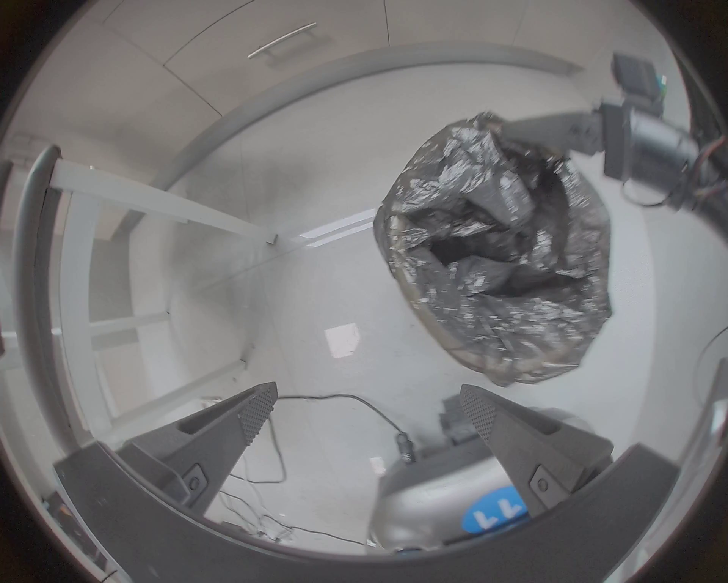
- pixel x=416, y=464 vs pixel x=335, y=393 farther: pixel x=335, y=393
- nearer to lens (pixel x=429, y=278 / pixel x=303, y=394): pixel x=429, y=278
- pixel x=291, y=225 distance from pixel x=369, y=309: 0.260 m
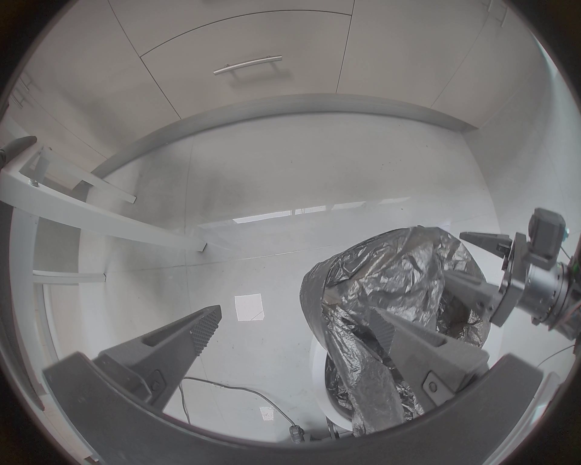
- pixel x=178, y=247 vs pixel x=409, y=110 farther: pixel x=409, y=110
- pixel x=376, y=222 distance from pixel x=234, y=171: 0.419 m
